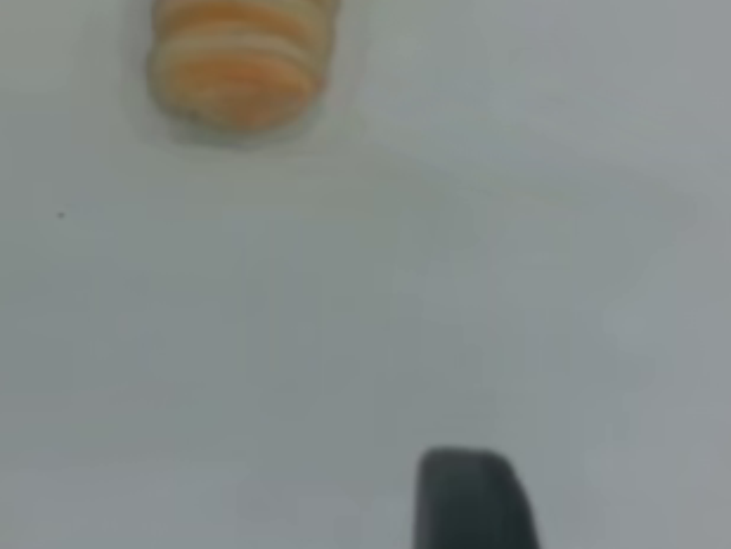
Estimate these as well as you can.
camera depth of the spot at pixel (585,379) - 48.0 cm
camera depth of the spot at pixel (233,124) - 50.2 cm
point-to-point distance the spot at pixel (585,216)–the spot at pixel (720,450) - 9.0 cm
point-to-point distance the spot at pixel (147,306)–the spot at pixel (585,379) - 14.4 cm
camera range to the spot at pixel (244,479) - 44.6 cm
